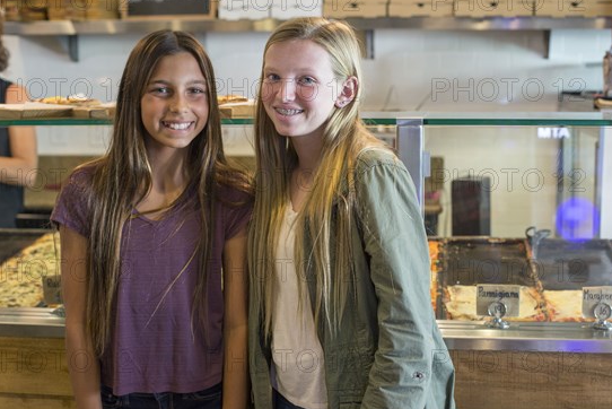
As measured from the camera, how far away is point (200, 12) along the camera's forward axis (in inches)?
186

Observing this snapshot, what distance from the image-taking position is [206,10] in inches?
186

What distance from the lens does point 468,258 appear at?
7.66 feet

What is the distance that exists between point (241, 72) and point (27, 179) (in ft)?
8.50

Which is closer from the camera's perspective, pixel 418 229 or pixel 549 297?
pixel 418 229

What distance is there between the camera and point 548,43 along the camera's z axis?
4820mm

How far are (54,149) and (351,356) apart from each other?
3.88 meters

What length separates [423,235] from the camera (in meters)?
1.61

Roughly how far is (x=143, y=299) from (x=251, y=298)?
22 centimetres

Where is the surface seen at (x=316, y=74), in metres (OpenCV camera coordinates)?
(0.02, -0.25, 1.64)

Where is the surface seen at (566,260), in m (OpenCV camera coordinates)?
(0.70, 0.15, 2.31)

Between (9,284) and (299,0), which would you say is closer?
(9,284)

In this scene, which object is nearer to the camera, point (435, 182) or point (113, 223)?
point (113, 223)

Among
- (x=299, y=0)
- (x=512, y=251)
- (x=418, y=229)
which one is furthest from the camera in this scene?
(x=299, y=0)

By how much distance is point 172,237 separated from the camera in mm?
1778

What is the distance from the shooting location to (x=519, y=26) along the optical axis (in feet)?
14.6

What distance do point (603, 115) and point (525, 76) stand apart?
3032 mm

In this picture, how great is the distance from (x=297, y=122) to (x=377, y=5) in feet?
9.59

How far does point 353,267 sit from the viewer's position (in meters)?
1.62

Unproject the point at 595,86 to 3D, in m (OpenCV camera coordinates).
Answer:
(1.63, -0.67, 4.82)

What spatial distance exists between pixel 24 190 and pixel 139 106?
112 centimetres

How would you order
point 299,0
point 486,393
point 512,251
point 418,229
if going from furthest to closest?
point 299,0
point 512,251
point 486,393
point 418,229

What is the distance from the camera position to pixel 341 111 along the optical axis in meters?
1.68
